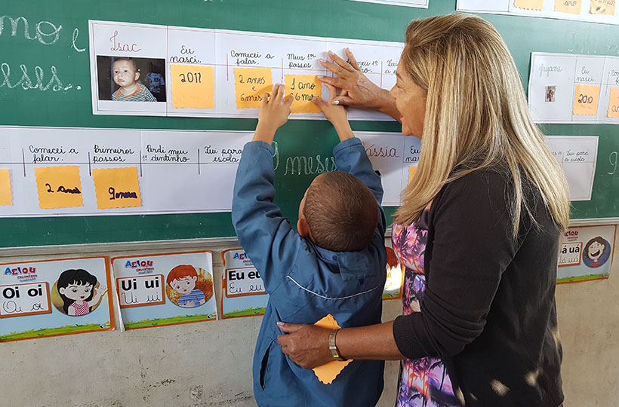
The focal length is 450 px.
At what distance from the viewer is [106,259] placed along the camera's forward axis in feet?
4.66

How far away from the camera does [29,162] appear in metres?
1.27

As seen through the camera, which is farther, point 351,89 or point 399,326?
point 351,89

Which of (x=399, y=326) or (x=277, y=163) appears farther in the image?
(x=277, y=163)

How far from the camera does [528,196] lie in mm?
896

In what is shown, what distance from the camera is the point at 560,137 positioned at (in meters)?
1.74

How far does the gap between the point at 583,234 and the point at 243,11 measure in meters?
1.64

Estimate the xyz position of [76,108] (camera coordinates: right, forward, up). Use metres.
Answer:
(-0.67, 1.28, 0.27)

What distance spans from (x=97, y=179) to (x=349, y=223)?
78 centimetres

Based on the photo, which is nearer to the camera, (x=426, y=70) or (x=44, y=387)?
(x=426, y=70)

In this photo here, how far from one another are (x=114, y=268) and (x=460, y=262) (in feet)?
3.56

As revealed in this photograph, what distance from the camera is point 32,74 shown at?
1.24m

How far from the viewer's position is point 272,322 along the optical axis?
1241mm

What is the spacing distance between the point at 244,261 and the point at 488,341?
0.85m

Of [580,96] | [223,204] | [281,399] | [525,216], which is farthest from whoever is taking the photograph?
[580,96]

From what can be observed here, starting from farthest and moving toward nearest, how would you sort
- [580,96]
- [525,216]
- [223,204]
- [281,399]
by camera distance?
[580,96], [223,204], [281,399], [525,216]

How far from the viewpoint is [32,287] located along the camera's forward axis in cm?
138

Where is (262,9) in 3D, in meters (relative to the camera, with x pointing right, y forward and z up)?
(-0.14, 1.37, 0.59)

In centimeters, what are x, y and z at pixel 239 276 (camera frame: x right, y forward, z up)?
(-24, 157, -26)

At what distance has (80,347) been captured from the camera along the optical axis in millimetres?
1459

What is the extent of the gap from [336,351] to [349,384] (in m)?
0.19

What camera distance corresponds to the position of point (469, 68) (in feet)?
3.03

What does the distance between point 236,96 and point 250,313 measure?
29.7 inches
